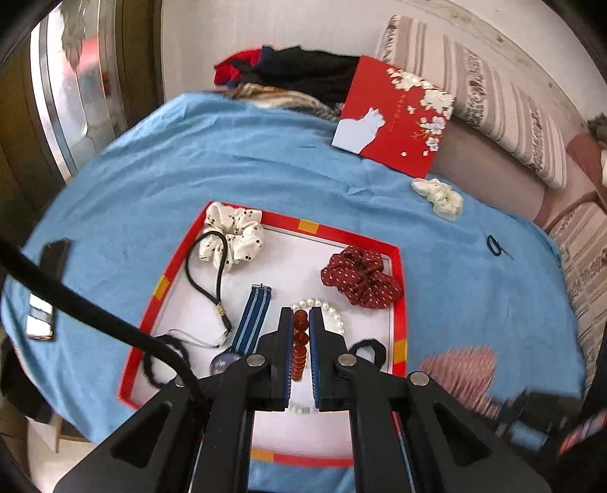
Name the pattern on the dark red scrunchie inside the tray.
Small light dots
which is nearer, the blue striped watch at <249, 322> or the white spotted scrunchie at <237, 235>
blue striped watch
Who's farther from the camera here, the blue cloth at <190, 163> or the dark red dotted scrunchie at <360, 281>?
blue cloth
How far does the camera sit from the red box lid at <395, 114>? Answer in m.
0.415
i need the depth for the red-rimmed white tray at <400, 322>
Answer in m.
0.244
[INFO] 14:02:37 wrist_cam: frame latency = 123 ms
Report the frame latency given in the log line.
123 ms
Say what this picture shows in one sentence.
A gripper holds a string of reddish-brown beads above a red-rimmed white tray of scrunchies and other accessories on a blue cloth.
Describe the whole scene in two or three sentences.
A table covered with a blue cloth holds a shallow white tray with a red and yellow rim, containing scrunchies, hair ties, a striped strap and beads. A red panel with white flowers, a cream scrunchie, a phone-like object and some folded clothes lie around it. Behind the table is a sofa with striped cushions, and the dark jaws of a gripper reach in from the bottom.
